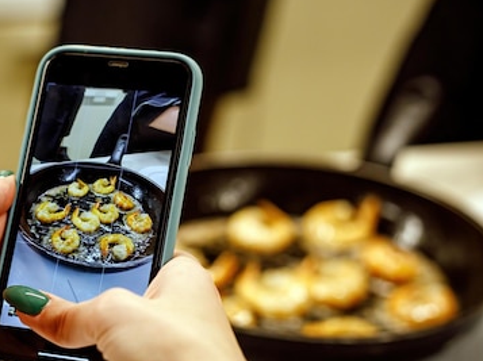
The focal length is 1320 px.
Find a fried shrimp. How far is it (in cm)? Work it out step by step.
Position in the image: (340, 223)
Edge pixels: (302, 233), (379, 212)
Span in the image = √((379 − 302)² + (233 − 212)²) = 80 px
True span ≈ 6.1 cm
Depth = focal length × true span ÷ span in the image = 1320 × 6.1 ÷ 80 = 100.6 cm
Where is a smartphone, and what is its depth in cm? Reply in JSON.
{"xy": [95, 188], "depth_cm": 56.2}
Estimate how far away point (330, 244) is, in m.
1.005
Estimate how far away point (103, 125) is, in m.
0.570
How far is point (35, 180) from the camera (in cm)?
57.4
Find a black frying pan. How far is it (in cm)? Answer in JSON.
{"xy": [398, 214], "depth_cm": 102.1}
